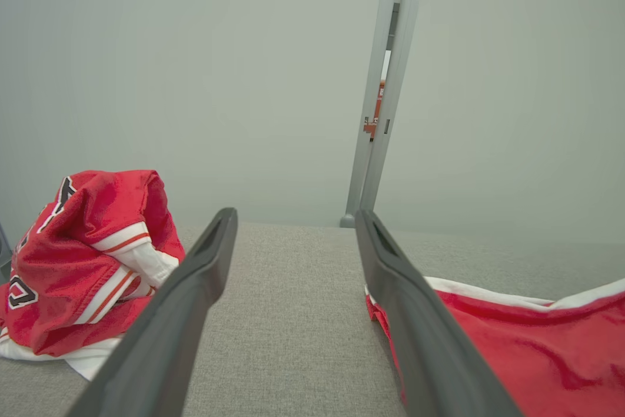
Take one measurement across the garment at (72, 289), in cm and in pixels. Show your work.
Real span ≈ 19.1 cm
Edge pixels: (24, 359), (155, 172)
Apparent span = sqrt((155 - 24)^2 + (359 - 172)^2) = 228 px
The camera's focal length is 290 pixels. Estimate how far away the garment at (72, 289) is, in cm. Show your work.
Distance from the camera = focal length * real span / apparent span = 290 * 19.1 / 228 = 24.3 cm
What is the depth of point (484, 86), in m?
0.65
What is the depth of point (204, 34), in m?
0.60
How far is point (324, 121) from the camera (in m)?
0.68
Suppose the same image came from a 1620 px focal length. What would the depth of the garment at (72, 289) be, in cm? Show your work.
Distance from the camera = focal length * real span / apparent span = 1620 * 19.1 / 228 = 135.7 cm
